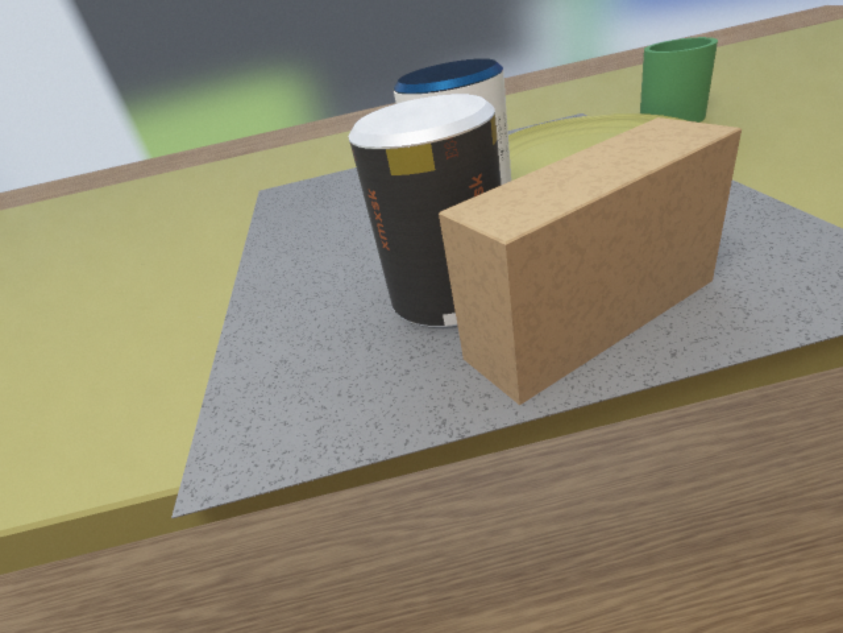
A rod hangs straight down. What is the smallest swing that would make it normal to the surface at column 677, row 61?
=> 89 degrees
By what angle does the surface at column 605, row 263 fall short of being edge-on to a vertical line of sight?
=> 0 degrees
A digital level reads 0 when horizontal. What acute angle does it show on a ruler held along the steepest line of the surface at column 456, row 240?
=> 90 degrees
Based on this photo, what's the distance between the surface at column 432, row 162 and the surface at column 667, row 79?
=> 359 mm
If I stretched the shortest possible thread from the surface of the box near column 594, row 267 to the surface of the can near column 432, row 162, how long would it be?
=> 18 mm
